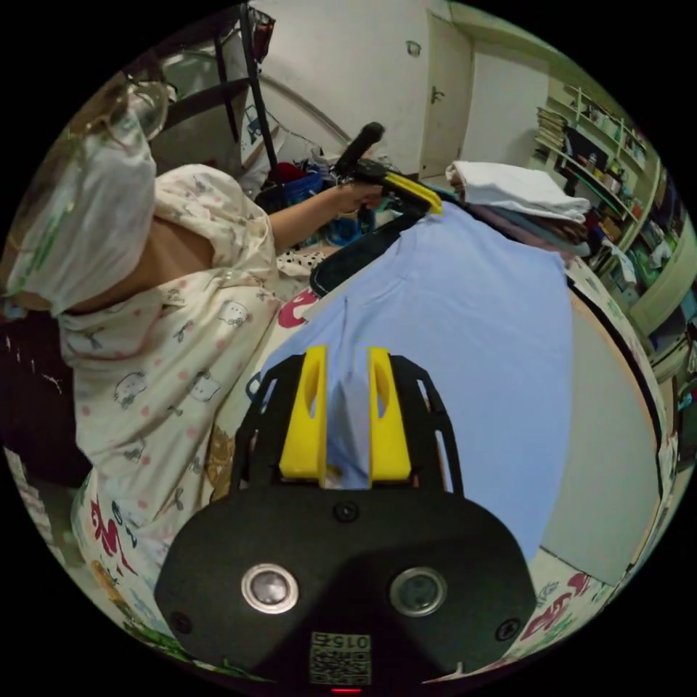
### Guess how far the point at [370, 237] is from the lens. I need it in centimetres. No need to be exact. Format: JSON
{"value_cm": 51}

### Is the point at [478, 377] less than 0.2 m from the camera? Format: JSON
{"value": false}

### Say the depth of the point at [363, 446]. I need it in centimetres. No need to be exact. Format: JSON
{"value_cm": 28}

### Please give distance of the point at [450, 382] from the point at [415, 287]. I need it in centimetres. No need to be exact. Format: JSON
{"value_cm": 21}

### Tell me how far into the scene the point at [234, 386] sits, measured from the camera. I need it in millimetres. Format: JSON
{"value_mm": 355}

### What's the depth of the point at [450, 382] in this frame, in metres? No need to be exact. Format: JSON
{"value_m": 0.31}

